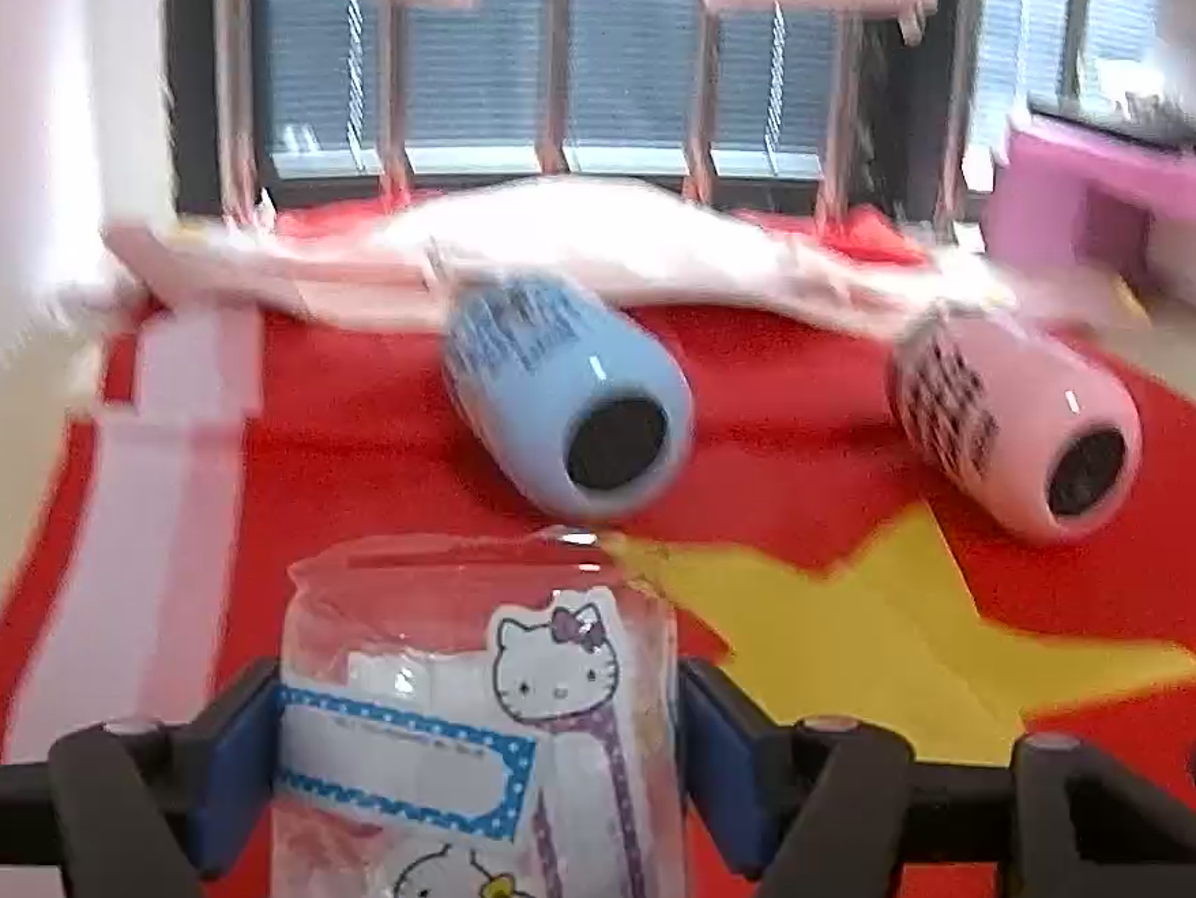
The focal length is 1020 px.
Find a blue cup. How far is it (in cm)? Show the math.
Location: (578, 404)
Edge pixels: (486, 446), (643, 331)
Size in pixels = sqrt((643 - 486)^2 + (446 - 331)^2) = 195 px
Real size: about 7.7 cm
Distance from the camera = focal length * real size / size in pixels = 1020 * 7.7 / 195 = 40.3 cm
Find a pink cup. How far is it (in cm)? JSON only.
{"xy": [1033, 428], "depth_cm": 36.7}
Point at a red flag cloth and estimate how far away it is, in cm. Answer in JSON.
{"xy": [820, 564], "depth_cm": 37.8}
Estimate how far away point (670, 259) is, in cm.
68.9
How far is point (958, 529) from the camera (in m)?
0.404
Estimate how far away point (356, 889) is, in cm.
11.6
